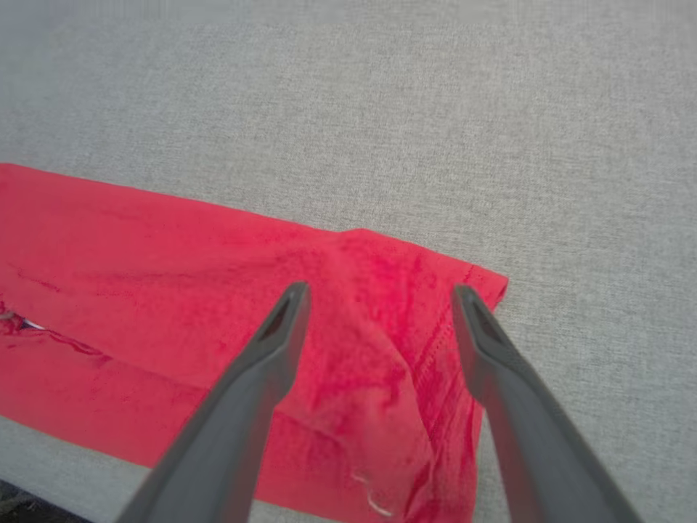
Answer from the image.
Input: Depth to point <212, 195>, please. (in cm) No need to be exact.
Output: ~21 centimetres
Input: quick q: point <505, 91> under 47 centimetres from the cam? True or false?
Output: true
Input: I want the depth gap: how far behind point <56, 412> is point <191, 123>, in cm? No need to be exact.
Output: ~4 centimetres
Input: Quick one: depth of point <131, 207>, in cm? No need to be exact.
Output: ~22 centimetres
Input: How far is point <215, 226> from me, looking through this camera, in cm? No need to be exact.
Output: ~20 centimetres
Input: If I'm looking through this camera, how far away is point <643, 157>, in cm? No need to be exact.
Output: ~17 centimetres
